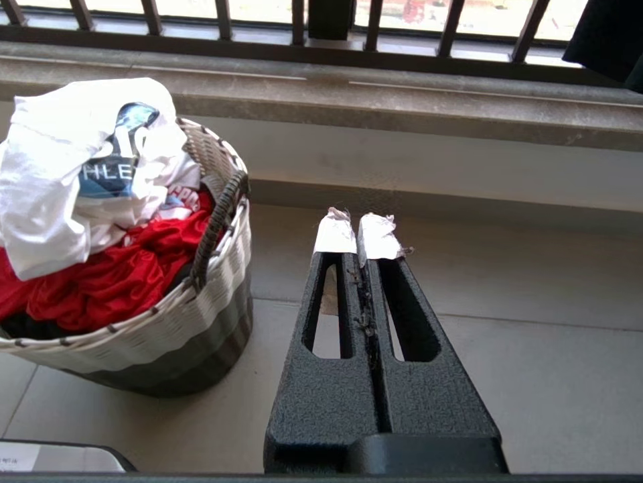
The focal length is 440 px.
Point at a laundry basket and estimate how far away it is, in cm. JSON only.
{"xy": [165, 353], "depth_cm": 51.6}
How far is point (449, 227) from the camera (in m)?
0.914
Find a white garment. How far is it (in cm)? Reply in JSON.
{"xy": [43, 219], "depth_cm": 37.9}
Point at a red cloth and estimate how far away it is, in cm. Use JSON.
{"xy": [91, 296], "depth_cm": 43.0}
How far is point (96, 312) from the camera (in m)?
0.426
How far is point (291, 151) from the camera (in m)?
0.859
